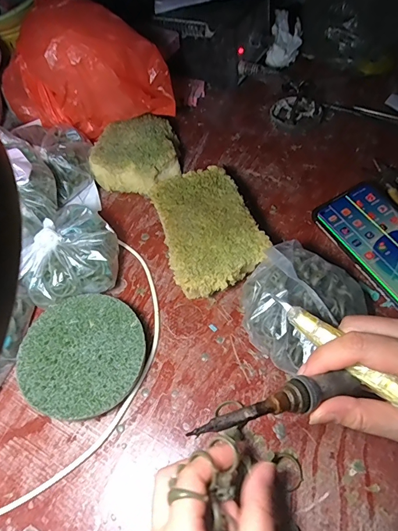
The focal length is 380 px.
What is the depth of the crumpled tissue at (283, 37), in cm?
59.1
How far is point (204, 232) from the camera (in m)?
0.38
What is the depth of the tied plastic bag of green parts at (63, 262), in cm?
37.6
